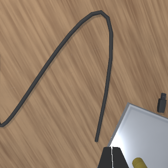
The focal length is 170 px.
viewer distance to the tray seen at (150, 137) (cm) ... 34.3
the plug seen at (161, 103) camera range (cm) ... 32.2
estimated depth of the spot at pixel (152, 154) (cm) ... 35.1
